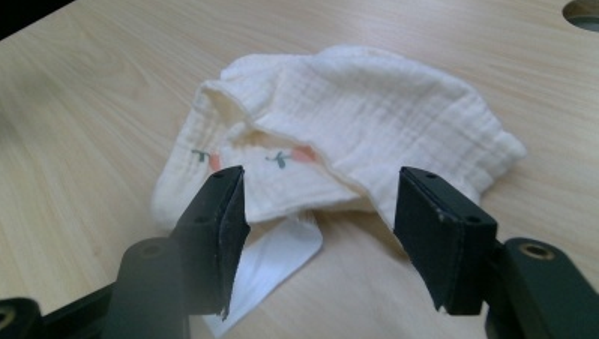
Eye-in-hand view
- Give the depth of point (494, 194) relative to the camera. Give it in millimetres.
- ~177 mm
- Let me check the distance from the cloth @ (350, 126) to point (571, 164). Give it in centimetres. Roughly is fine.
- ~12 cm
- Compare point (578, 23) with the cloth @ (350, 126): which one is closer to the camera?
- the cloth @ (350, 126)
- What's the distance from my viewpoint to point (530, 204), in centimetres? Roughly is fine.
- ~17 cm
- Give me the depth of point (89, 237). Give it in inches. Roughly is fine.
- ~8 in
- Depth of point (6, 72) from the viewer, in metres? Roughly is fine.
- ~0.36 m
